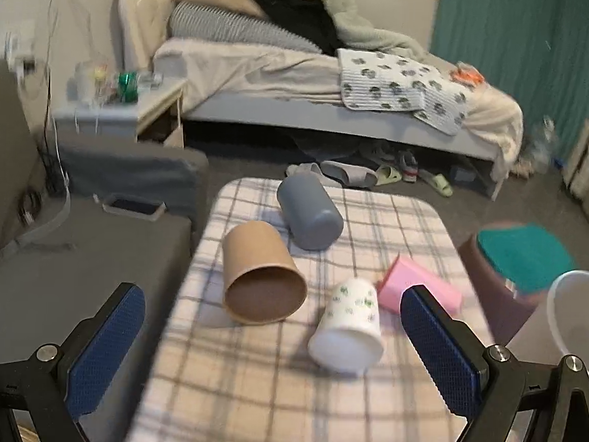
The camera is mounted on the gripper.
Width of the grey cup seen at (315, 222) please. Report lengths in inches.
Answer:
2.7 in
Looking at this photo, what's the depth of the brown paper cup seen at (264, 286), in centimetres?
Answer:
36.7 cm
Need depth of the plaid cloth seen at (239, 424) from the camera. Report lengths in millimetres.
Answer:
230 mm
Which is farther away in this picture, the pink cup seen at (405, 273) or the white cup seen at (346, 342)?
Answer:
the pink cup
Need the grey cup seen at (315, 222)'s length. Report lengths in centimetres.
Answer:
11.8 cm
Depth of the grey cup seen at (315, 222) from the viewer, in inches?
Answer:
15.7 in
